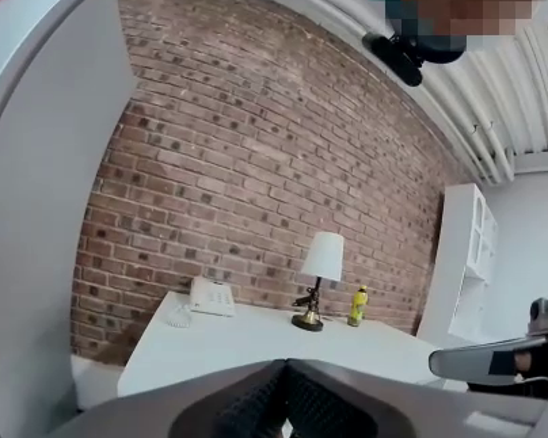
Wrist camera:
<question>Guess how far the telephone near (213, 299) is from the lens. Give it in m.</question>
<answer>0.675 m</answer>
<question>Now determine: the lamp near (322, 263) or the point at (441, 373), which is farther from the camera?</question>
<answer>the lamp near (322, 263)</answer>
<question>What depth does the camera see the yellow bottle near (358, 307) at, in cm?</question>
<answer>88.3 cm</answer>
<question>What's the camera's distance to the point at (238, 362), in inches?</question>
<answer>14.5 in</answer>
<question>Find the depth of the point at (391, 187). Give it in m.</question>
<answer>1.282 m</answer>
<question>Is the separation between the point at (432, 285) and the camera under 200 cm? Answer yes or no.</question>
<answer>yes</answer>
